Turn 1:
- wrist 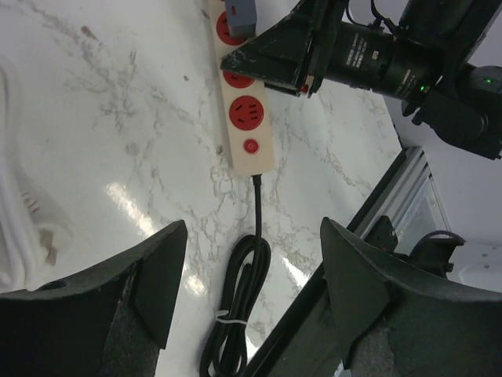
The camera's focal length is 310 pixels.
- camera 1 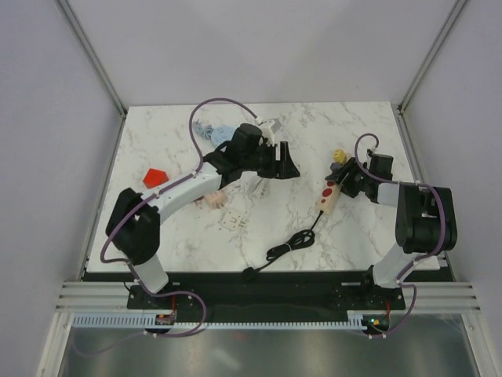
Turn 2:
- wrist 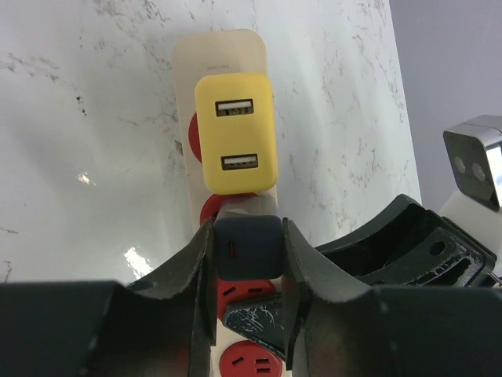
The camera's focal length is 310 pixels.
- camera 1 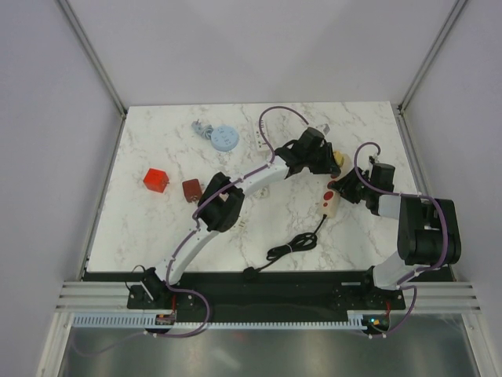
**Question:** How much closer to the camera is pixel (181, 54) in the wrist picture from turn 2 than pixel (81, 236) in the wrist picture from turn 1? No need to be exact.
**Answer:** 12 centimetres.

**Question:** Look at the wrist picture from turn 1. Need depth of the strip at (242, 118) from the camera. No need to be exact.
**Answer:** ~33 centimetres.

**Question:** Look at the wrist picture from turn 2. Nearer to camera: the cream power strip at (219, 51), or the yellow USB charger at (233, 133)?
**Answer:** The yellow USB charger.

